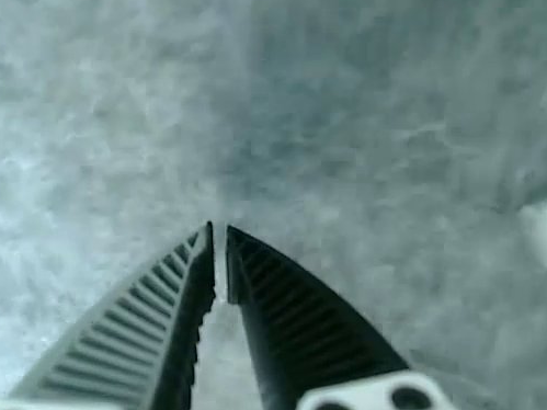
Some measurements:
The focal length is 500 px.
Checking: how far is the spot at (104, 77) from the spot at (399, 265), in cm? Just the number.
9.4

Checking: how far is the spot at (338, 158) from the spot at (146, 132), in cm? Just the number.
4.9

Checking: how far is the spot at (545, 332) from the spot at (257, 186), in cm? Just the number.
10.2

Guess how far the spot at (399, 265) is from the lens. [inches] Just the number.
5.7

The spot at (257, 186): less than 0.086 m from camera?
no

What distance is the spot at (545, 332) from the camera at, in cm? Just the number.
15.8

